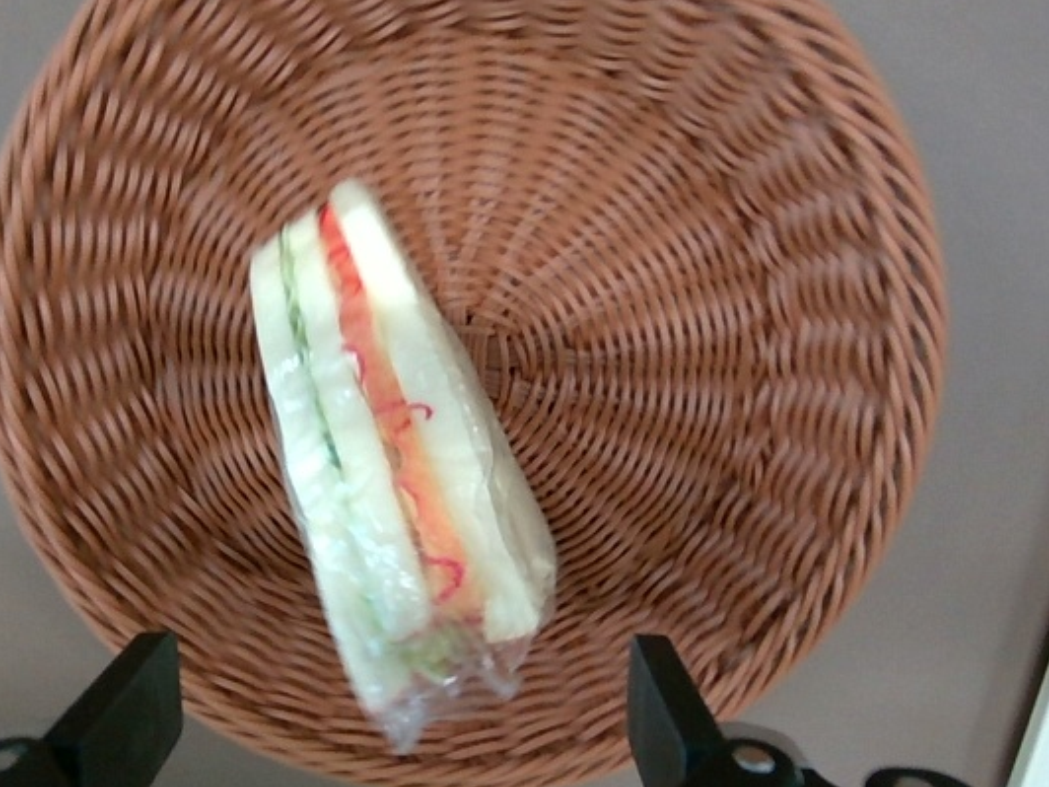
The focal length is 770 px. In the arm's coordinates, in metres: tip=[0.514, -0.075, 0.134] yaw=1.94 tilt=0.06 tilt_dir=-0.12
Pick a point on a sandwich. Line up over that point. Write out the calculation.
Sandwich: at (393, 468)
Spot straight below the gripper: (414, 620)
Error right in the image ≈ -0.006 m
Error up in the image ≈ 0.029 m
Image right, in the arm's axes = (cos(yaw), sin(yaw)) = (cos(1.94), sin(1.94)) = (-0.361, 0.933)
Image up, in the arm's axes = (-sin(yaw), cos(yaw)) = (-0.933, -0.361)
Move = error right · image right + error up · image up = -0.006 · (-0.361, 0.933) + 0.029 · (-0.933, -0.361) = (-0.025, -0.016) m
Goal = tip + move = (0.514, -0.075) + (-0.025, -0.016) = (0.489, -0.091) m
Distance to move = √((-0.025)² + (-0.016)²) = 0.030 m
Already lined up (within 0.02 m)? 0.030 ≥ 0.02, so no
